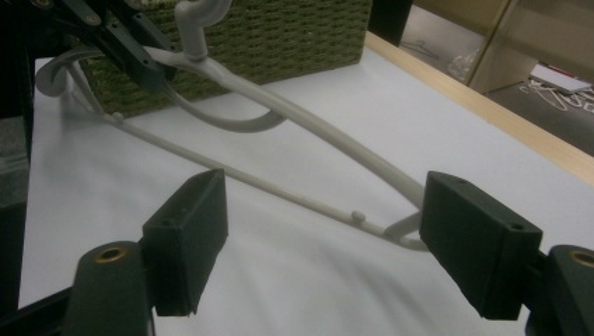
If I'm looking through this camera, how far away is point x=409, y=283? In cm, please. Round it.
23 cm

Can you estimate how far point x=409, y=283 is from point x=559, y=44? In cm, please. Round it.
165 cm

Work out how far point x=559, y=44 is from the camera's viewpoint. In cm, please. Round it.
132 cm

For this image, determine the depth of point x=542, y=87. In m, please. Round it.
1.89 m

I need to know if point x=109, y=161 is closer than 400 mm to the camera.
Yep

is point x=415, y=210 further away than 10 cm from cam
Yep

